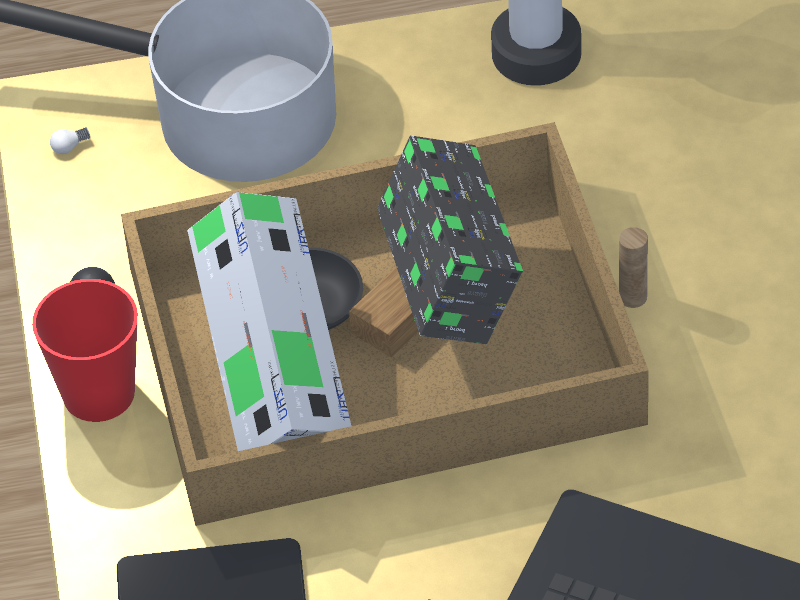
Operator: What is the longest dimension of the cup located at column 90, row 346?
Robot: around 0.12 metres
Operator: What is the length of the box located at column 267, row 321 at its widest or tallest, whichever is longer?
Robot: around 0.23 metres
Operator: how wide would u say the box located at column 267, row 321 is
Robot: around 0.10 metres
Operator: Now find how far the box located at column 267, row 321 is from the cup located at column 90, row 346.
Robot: around 0.20 metres
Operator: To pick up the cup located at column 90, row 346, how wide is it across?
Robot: around 0.08 metres
